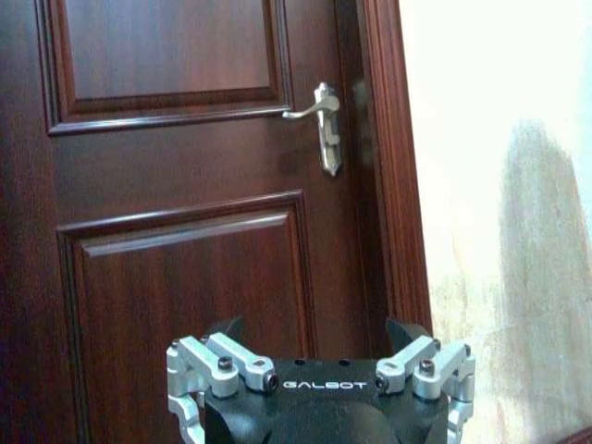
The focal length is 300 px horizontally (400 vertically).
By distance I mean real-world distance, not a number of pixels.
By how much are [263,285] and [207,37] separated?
1.239 feet

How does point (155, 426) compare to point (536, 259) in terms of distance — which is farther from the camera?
point (536, 259)

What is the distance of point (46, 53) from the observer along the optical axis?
510mm

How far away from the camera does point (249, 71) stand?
595 mm

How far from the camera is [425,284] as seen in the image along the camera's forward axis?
53.5cm

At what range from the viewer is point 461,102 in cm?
59.7

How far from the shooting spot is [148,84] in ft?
1.801

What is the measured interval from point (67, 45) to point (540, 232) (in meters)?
0.963

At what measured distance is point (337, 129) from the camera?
615mm

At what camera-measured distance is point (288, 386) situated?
0.122 m

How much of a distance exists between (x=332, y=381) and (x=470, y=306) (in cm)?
56.7

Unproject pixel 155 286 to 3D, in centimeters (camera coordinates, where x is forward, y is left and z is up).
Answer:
(54.0, 26.6, -8.2)

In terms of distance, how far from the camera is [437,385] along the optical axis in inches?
4.66

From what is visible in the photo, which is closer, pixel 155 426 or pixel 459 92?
pixel 155 426

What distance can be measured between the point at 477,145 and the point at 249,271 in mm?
496

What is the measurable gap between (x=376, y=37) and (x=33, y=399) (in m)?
0.744

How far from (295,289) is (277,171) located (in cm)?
18.1

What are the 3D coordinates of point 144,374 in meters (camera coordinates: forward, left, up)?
(0.532, 0.282, -0.199)

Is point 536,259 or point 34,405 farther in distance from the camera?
point 536,259

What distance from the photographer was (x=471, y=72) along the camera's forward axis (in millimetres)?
606

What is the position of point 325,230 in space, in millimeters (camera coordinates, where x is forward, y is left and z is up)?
(621, -48, -7)
